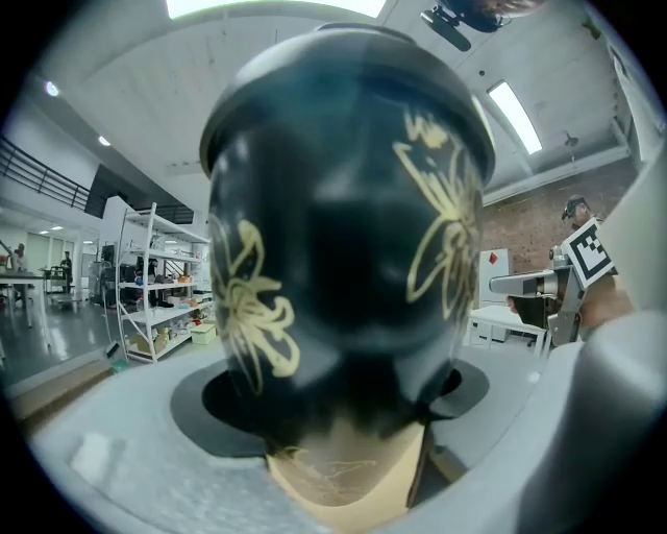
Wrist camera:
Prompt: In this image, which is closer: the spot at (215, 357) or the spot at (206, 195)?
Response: The spot at (215, 357)

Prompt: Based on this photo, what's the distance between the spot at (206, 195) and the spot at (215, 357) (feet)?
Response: Roughly 9.9 feet

